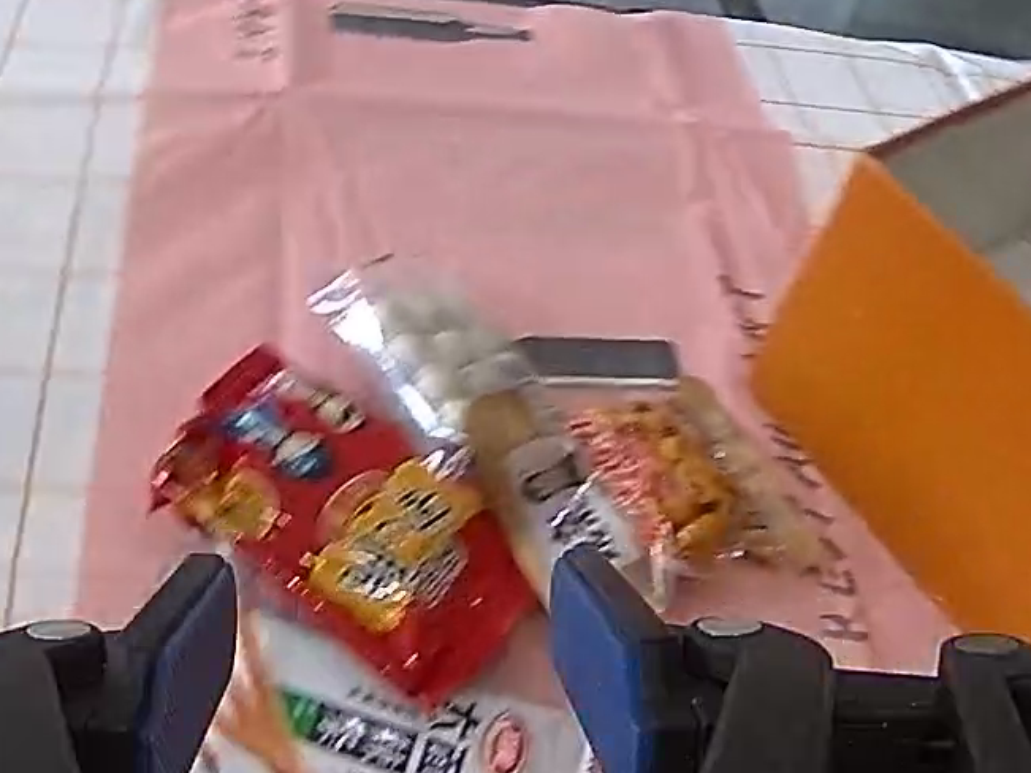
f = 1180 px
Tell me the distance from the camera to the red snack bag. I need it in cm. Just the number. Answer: 32.5
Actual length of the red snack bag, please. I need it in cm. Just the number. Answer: 11.2
